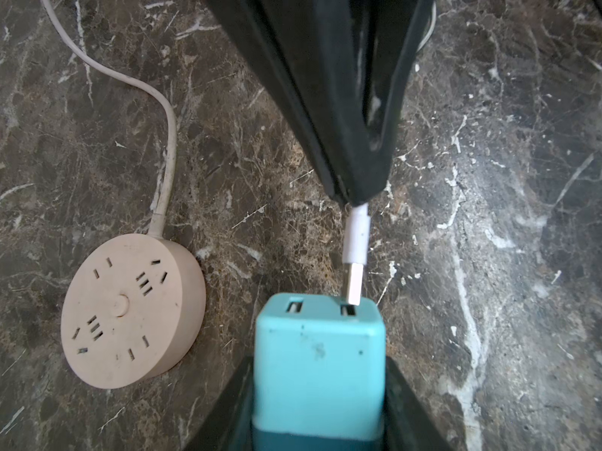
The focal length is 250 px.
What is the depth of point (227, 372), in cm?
18.6
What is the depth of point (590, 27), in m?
0.200
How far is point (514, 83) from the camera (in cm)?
20.0
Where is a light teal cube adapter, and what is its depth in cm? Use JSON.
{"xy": [320, 357], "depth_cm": 7.4}
